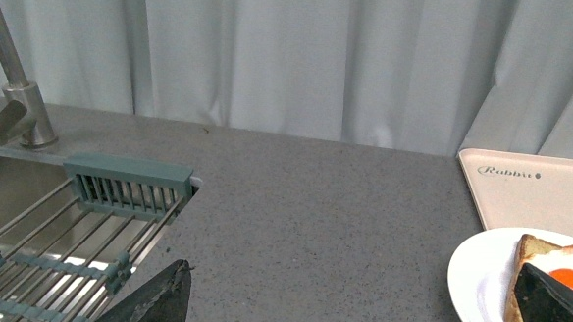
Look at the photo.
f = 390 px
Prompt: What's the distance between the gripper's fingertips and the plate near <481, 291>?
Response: 0.34 m.

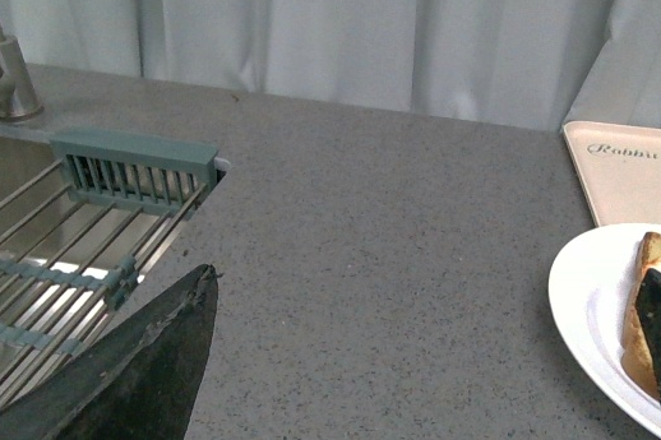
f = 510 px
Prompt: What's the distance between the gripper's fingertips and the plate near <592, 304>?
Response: 0.34 m.

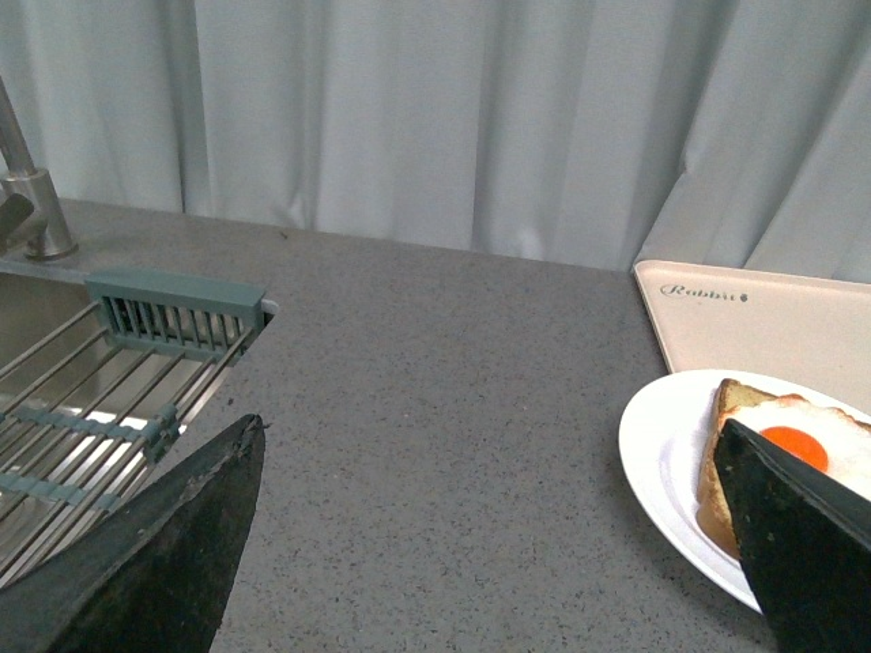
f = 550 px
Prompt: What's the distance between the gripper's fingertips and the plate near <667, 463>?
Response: 0.34 m.

